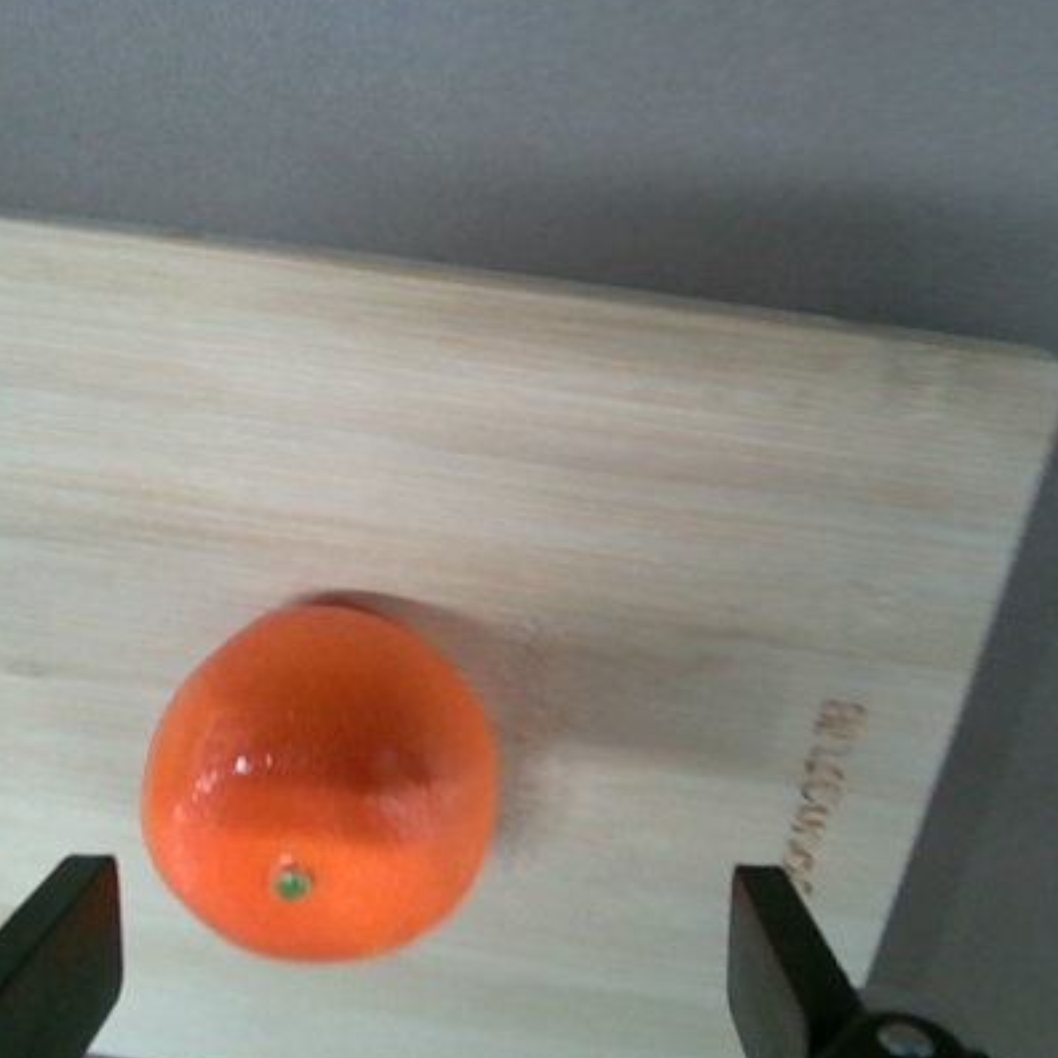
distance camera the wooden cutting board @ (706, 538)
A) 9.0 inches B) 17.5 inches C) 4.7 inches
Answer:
A)
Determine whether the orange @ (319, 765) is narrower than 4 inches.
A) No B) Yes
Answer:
B)
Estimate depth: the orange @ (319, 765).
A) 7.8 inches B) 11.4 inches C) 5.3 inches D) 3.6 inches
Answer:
A)
